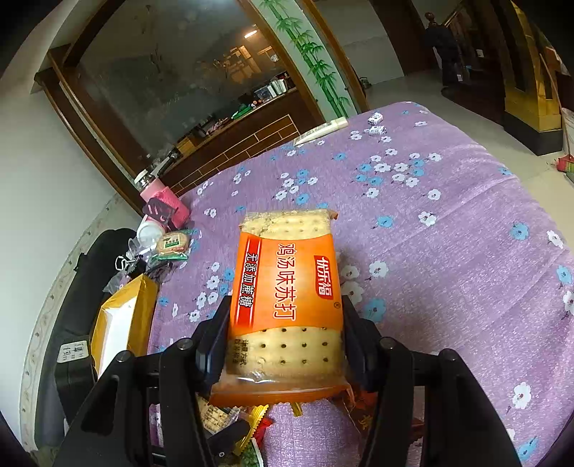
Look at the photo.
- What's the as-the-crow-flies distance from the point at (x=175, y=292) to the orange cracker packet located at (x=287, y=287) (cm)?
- About 31.7 centimeters.
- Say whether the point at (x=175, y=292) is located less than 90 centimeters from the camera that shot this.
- Yes.
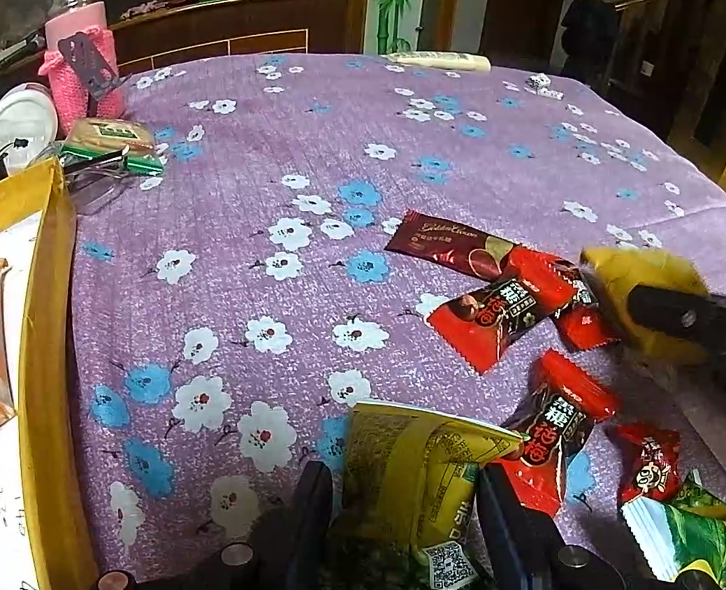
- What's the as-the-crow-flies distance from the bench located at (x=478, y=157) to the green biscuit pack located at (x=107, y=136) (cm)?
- About 29.1 centimeters.
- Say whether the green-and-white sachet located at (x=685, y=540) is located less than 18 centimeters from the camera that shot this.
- Yes.
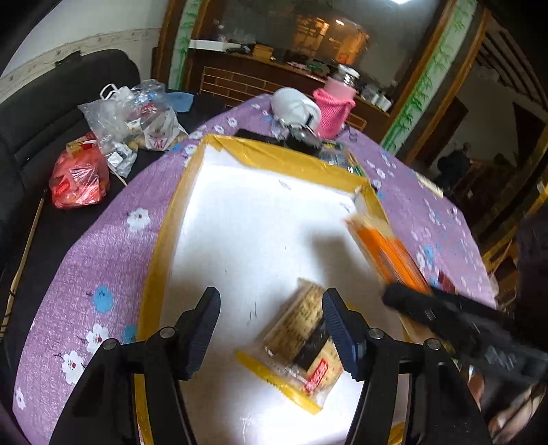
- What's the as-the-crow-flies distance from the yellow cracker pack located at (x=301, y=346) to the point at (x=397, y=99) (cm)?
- About 128.9 centimeters.
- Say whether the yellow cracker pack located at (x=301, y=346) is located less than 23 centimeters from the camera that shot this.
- Yes.
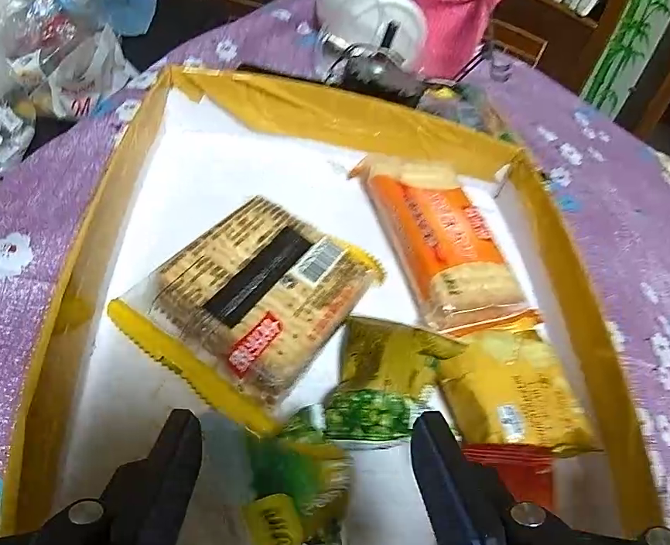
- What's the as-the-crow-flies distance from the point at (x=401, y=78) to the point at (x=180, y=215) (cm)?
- About 18.1 centimeters.
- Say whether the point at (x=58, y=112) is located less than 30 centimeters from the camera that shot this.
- No.
